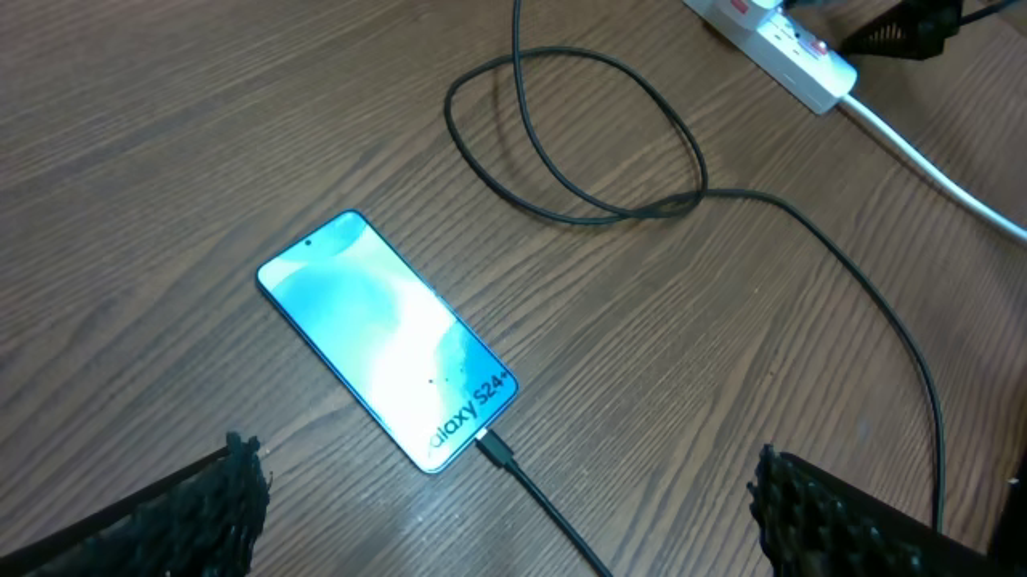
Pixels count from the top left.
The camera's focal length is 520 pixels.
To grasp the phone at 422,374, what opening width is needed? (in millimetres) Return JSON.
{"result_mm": 73}
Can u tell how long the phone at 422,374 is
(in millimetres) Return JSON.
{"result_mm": 155}
